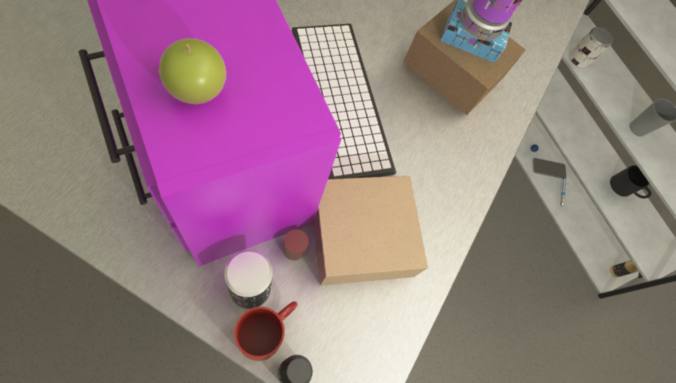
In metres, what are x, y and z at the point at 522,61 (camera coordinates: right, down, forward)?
(0.420, -0.297, 1.017)

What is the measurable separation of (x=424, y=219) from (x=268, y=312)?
0.338 meters

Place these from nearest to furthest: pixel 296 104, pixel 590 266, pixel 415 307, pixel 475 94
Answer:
pixel 296 104 → pixel 415 307 → pixel 475 94 → pixel 590 266

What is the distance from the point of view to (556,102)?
1660mm

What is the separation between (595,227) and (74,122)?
1770 mm

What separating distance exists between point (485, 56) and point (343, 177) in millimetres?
368

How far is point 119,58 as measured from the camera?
1.655 ft

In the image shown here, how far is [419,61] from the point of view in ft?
3.030

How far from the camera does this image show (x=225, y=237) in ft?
2.131

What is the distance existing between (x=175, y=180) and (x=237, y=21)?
0.224 meters

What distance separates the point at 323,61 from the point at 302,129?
446 mm

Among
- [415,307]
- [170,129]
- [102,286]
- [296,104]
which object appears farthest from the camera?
[102,286]

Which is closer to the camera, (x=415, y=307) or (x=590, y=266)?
(x=415, y=307)

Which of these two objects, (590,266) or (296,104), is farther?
(590,266)

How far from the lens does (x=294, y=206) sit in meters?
0.654

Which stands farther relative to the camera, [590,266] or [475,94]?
[590,266]

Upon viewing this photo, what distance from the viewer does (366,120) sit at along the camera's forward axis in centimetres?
86.8

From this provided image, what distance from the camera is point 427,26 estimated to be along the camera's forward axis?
34.69 inches

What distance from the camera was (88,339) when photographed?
131.8 centimetres

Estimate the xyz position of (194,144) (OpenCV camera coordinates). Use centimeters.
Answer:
(-15.4, -5.0, 47.9)

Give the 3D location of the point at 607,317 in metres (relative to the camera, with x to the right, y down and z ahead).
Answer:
(0.974, 0.456, 1.611)

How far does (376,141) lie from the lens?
85.3cm

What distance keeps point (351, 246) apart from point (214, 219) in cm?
23.2
